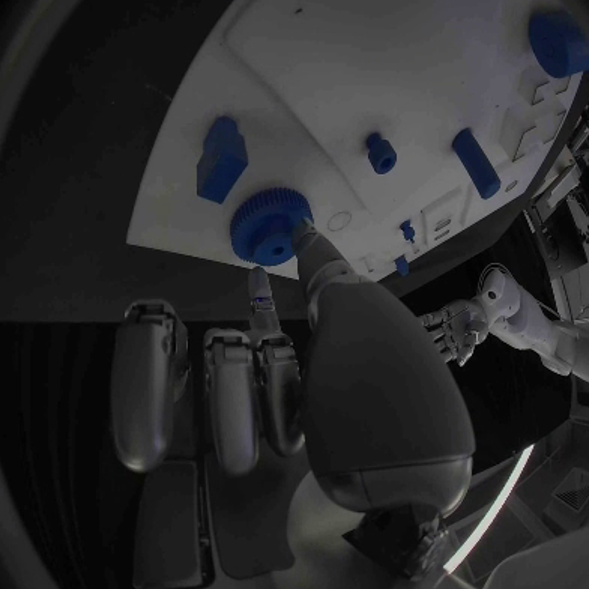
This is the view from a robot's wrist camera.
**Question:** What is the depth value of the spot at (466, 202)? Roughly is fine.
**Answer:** Approximately 19 cm.

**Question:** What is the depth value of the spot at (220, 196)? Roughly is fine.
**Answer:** Approximately 8 cm.

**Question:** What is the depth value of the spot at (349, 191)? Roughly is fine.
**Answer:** Approximately 14 cm.

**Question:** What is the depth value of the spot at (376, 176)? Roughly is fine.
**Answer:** Approximately 12 cm.

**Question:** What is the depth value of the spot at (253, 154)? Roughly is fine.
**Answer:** Approximately 10 cm.

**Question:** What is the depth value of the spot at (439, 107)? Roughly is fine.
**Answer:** Approximately 7 cm.

